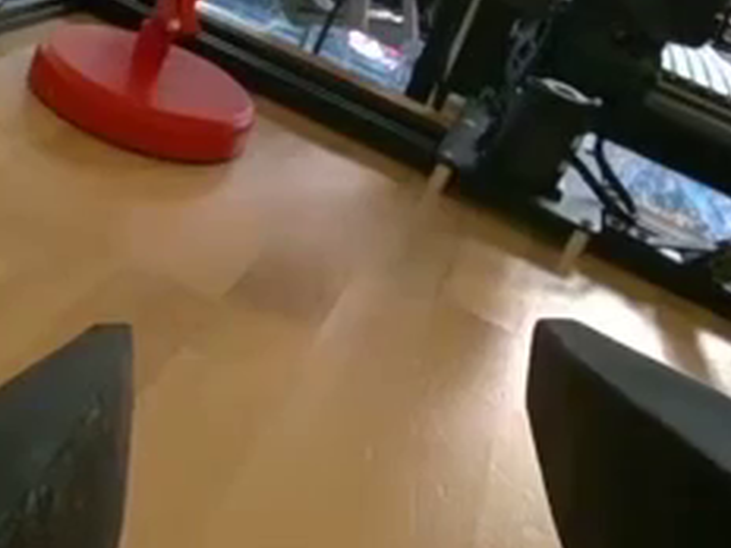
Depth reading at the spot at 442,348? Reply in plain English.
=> Depth: 55.2 cm.
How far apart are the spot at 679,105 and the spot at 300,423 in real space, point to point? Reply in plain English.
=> Straight line: 72.7 cm.
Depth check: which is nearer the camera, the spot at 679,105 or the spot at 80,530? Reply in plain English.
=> The spot at 80,530 is closer.
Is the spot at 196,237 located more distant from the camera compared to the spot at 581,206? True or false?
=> False
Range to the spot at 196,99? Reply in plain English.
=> It's roughly 64.3 cm from the lens.
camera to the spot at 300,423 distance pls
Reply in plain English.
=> Close to 43.6 cm.
